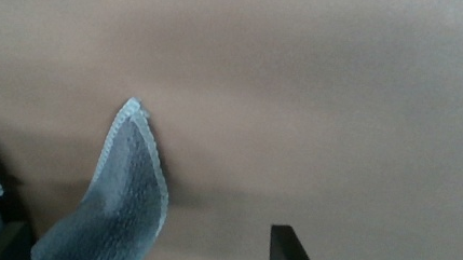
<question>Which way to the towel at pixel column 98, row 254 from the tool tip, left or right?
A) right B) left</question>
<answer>B) left</answer>
